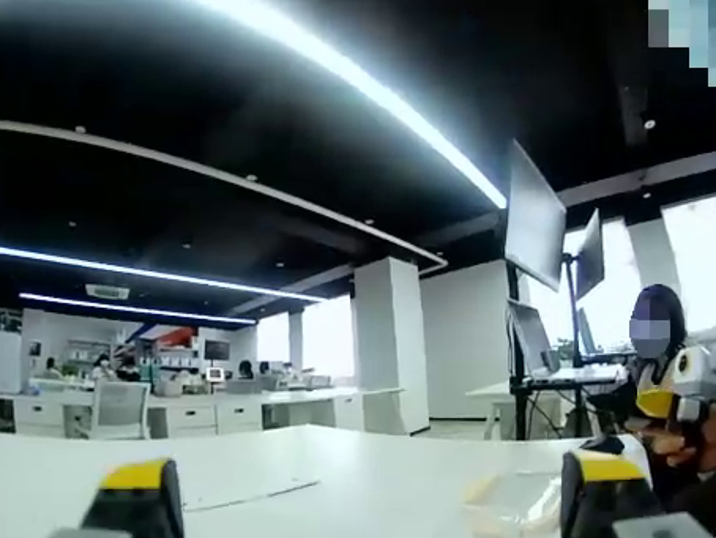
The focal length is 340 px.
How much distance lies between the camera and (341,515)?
0.38 metres

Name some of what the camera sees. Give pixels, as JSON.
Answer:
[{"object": "clear plastic storage box lid", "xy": [516, 507]}]

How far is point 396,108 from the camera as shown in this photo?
6.680ft

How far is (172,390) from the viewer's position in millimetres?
2618

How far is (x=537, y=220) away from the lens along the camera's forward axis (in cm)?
92.2

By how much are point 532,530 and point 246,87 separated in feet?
8.38

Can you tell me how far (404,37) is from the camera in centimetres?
172.8

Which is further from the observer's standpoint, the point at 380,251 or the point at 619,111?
the point at 380,251

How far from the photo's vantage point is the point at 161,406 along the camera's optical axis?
187.0 centimetres

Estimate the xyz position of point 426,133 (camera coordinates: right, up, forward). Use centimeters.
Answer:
(49.9, 102.2, 230.4)

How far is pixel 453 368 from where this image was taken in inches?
190.53

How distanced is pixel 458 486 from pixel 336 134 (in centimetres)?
266.0

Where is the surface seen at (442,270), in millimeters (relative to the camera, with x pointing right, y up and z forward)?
(1414, -11, 5477)

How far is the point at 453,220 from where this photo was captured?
13.627ft

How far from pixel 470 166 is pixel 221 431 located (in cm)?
295.1

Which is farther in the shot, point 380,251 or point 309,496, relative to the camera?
point 380,251

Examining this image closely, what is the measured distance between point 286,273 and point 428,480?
491.1cm

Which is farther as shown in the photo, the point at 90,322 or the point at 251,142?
the point at 90,322
